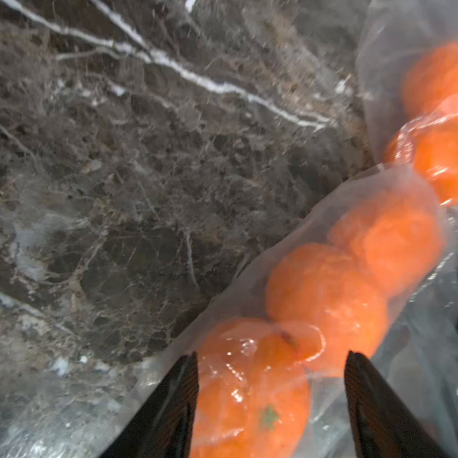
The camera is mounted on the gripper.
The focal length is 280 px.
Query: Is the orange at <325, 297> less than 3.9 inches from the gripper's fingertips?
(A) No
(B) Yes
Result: B
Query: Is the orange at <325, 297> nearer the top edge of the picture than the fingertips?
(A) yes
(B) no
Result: A
